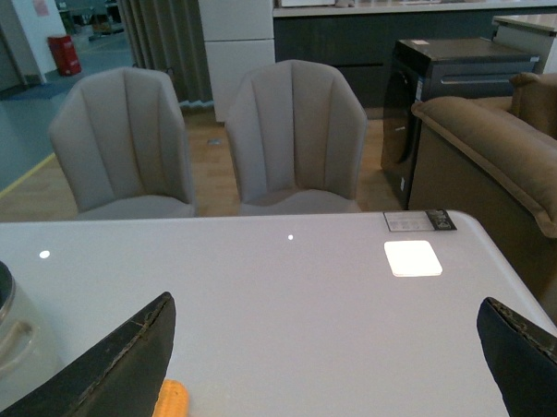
[request] how far do the fingers have to go forward to get to the corn
(A) 159 mm (B) 76 mm (C) 332 mm (D) 693 mm
[reply] A
[request] Shift the hand to face the corn: how much over and up or down?
(A) left: 139 mm, then up: 291 mm (B) right: 139 mm, then up: 291 mm (C) left: 139 mm, then down: 291 mm (D) right: 139 mm, then down: 291 mm
[reply] C
